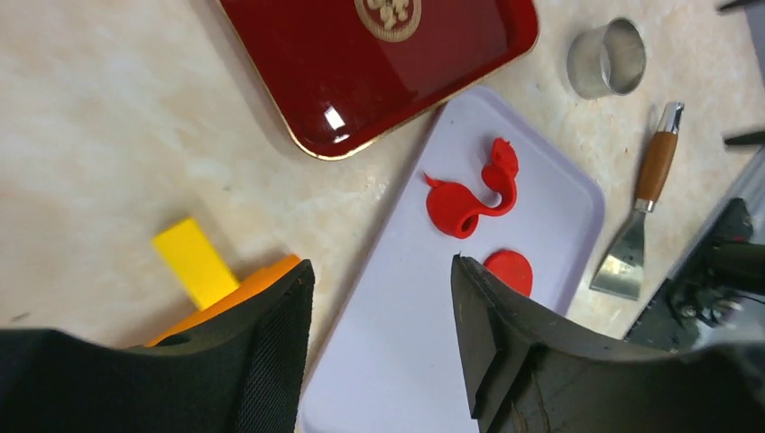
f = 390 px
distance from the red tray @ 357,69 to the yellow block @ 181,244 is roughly 166mm
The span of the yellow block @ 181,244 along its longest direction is 49mm.
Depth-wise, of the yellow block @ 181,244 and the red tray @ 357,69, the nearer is the yellow block.
